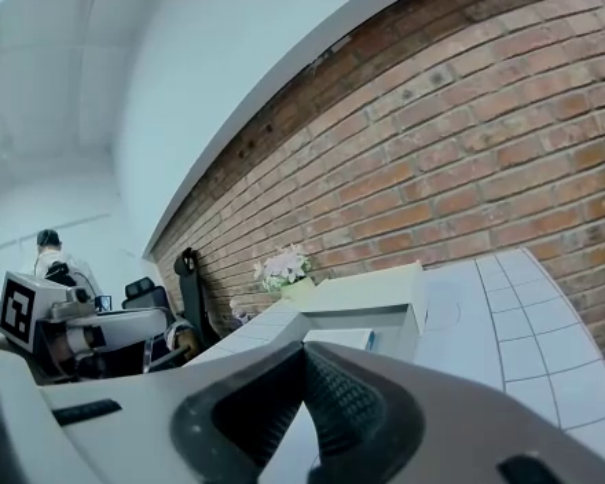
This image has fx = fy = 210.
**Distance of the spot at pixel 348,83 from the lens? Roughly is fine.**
0.51 meters

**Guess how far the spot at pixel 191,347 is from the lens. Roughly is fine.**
1.12 meters

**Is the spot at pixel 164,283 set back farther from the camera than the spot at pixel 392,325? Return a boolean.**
true

